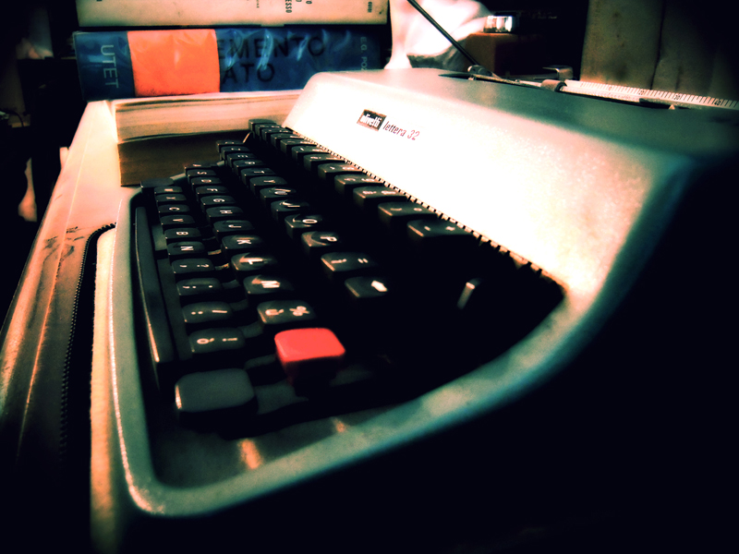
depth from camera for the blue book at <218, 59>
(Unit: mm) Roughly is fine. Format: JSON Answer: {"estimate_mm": 394}
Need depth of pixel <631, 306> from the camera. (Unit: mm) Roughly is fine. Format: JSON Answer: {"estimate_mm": 148}
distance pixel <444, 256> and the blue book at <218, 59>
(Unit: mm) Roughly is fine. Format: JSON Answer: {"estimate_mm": 291}
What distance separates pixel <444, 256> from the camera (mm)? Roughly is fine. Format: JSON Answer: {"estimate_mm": 166}
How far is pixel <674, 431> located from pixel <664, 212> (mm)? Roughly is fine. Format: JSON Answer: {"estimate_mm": 57}
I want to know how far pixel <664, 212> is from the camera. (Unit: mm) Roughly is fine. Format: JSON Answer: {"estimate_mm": 147}
